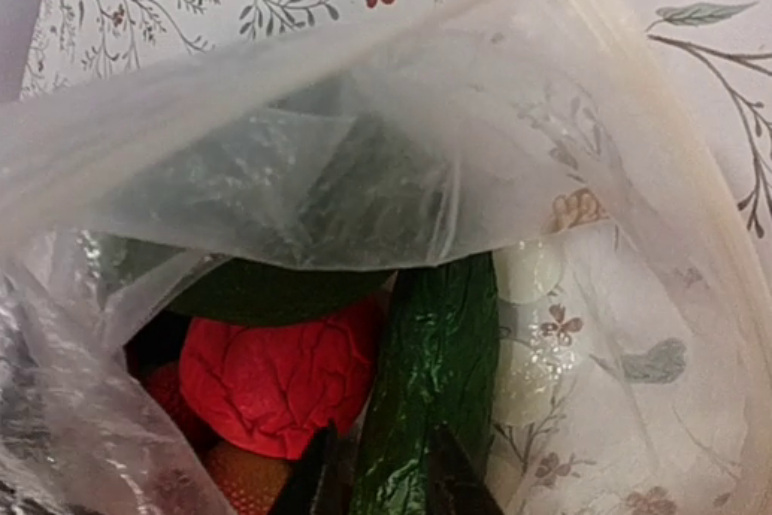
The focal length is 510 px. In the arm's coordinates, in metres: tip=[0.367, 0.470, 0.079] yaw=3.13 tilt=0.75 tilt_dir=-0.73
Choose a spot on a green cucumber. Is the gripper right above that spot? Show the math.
Green cucumber: pixel (436, 353)
Going straight down, the gripper lands at: (480, 376)
Offset right in the image ≈ -0.010 m
Offset up in the image ≈ 0.007 m
Image right, in the arm's axes = (cos(yaw), sin(yaw)) = (cos(3.13), sin(3.13)) = (-1.000, 0.012)
Image up, in the arm's axes = (-sin(yaw), cos(yaw)) = (-0.012, -1.000)
Move = offset right × image right + offset up × image up = -0.010 × (-1.000, 0.012) + 0.007 × (-0.012, -1.000) = (0.010, -0.007) m
New position = tip + move = (0.367, 0.470) + (0.010, -0.007) = (0.377, 0.463) m
Distance to move = √(0.010² + (-0.007)²) = 0.012 m
Lined up (within 0.02 m)? 0.012 < 0.02, so yes
